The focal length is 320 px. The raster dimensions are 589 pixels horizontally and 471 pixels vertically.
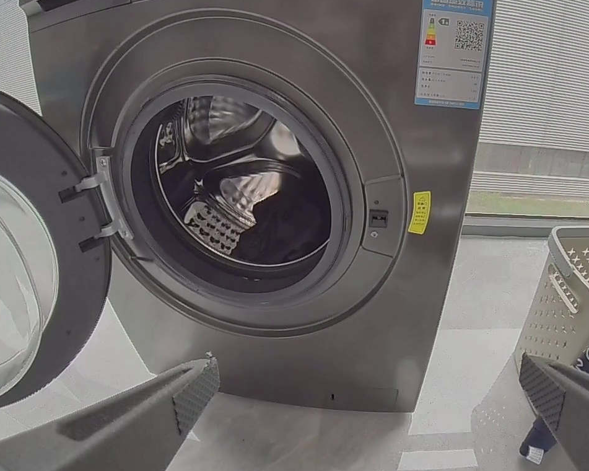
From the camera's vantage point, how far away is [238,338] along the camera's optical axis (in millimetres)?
541

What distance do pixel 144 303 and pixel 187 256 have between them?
5.24 inches

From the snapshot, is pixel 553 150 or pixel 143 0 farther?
pixel 553 150

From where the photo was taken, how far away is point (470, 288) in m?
0.874

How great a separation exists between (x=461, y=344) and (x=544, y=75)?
93.3 centimetres

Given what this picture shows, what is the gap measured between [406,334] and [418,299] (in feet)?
0.241

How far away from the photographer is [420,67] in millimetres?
257

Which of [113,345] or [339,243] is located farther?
[113,345]

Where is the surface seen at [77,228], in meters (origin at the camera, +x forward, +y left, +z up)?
(0.414, 0.299, 0.004)

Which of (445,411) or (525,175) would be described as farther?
(525,175)

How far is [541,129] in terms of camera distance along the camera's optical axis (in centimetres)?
89.4

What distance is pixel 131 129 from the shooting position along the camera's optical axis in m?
0.380

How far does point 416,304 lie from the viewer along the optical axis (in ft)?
1.362

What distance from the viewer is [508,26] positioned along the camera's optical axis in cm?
75.3

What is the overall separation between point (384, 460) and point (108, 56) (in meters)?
0.760

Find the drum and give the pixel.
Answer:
(246, 191)

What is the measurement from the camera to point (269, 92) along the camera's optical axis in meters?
0.316

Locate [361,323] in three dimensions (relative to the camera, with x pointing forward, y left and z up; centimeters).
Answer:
(45.7, -9.3, -12.9)
